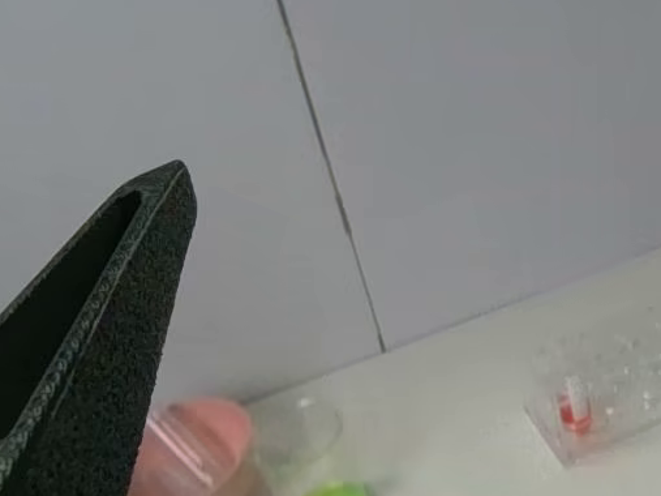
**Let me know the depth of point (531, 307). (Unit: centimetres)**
89.6 centimetres

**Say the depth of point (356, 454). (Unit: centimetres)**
79.3 centimetres

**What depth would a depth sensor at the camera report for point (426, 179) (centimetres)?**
83.6 centimetres

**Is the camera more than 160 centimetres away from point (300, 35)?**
no

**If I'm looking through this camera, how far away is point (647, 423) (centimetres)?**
71.4 centimetres

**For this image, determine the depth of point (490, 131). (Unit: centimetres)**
82.4 centimetres

